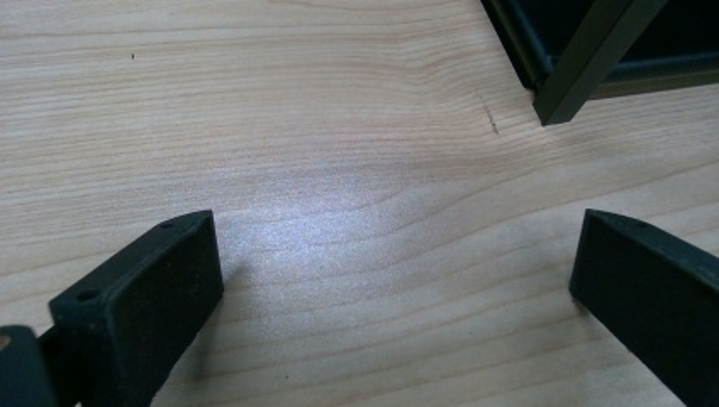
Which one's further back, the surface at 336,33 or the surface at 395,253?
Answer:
The farther one is the surface at 336,33.
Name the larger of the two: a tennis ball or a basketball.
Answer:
A basketball
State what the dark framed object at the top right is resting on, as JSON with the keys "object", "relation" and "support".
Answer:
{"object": "dark framed object", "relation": "on", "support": "wooden surface"}
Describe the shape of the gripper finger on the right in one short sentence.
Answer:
It is a chunky, block-like bar with flat sides.
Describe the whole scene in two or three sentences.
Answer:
A pale surface with wavy wood grain fills most of the view, with a soft patch of reflected light near the middle. Two black gripper fingers reach in from the lower left and lower right, with nothing held between them. Part of a dark frame-like object is visible in the top right corner.
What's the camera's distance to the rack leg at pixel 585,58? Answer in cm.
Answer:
It's roughly 13.1 cm from the lens.
